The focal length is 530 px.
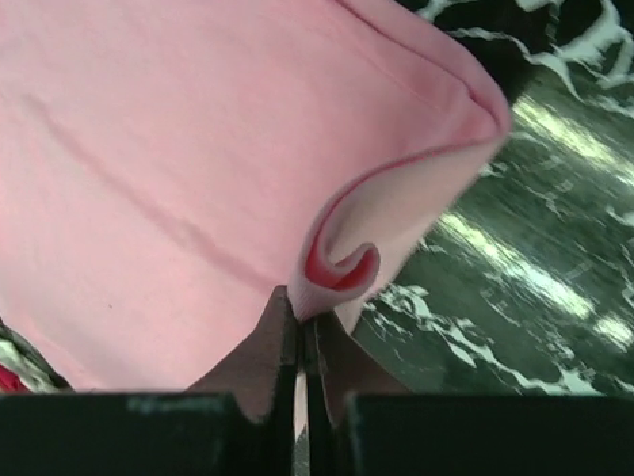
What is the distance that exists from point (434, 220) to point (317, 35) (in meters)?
0.087

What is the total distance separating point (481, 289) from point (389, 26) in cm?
11.7

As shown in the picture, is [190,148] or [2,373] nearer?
[190,148]

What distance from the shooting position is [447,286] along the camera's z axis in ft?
0.787

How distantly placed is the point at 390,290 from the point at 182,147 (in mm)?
130

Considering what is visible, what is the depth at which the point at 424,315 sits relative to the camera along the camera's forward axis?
0.852ft

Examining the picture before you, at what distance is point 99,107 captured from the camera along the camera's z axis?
0.954 ft

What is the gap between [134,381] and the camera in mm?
549

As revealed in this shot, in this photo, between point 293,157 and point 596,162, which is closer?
point 596,162

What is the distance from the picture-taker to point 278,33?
0.202m

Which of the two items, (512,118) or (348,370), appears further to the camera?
(512,118)

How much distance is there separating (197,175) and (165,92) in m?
0.047

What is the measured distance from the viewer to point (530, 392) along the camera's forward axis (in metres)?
0.256

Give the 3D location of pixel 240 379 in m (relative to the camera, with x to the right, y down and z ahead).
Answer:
(-0.012, 0.022, 0.083)

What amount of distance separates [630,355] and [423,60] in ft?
0.472

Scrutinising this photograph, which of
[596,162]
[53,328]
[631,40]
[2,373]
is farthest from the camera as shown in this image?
[2,373]

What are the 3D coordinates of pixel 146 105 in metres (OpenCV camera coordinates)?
(-0.087, -0.068, 0.269)

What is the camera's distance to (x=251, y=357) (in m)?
0.093

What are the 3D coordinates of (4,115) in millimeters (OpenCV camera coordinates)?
(-212, -83, 352)

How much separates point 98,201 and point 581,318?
11.70 inches

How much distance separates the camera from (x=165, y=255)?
35.4 cm

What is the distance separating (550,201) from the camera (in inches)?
7.43

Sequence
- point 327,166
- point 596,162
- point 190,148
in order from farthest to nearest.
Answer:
point 190,148
point 327,166
point 596,162
